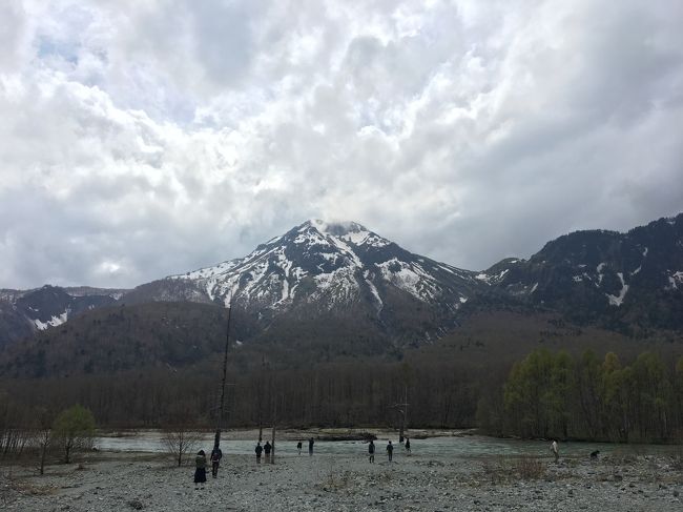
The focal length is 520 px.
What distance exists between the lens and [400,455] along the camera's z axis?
6725 cm

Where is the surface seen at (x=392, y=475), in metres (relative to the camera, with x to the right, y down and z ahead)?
(4.06, 17.50, 41.22)

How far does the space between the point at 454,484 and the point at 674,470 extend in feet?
63.9

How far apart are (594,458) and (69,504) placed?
4998cm

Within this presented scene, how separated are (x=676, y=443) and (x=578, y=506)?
6903cm

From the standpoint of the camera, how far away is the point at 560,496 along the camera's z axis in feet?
93.0

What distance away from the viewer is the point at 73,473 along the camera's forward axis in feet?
164

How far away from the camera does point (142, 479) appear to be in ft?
134

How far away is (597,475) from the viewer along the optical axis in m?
38.7

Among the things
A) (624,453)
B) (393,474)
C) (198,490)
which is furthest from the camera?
(624,453)

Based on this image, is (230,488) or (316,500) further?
(230,488)

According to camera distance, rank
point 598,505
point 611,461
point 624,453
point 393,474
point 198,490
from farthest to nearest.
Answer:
point 624,453 → point 611,461 → point 393,474 → point 198,490 → point 598,505

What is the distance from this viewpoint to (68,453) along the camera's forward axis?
67.1 meters

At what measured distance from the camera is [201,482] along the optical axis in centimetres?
3619

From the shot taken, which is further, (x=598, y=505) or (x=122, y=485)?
(x=122, y=485)

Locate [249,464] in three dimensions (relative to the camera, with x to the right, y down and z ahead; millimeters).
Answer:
(-9566, 21646, 53812)

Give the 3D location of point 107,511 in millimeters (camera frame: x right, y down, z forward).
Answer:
(-11781, 12866, 26062)

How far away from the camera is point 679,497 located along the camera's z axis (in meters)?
27.9

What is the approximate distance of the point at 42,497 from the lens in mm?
32875

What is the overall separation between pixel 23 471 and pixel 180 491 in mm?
32252

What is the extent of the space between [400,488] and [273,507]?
10.5 meters

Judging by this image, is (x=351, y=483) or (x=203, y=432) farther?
(x=203, y=432)

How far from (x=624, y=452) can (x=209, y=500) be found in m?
59.1
